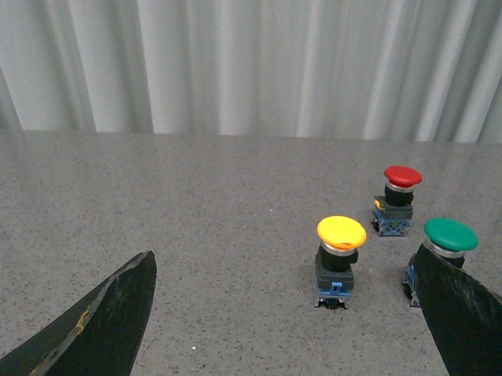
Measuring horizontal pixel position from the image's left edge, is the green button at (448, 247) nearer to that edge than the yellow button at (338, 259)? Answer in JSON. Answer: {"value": "no"}
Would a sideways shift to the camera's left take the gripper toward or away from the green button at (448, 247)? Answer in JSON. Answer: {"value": "away from"}
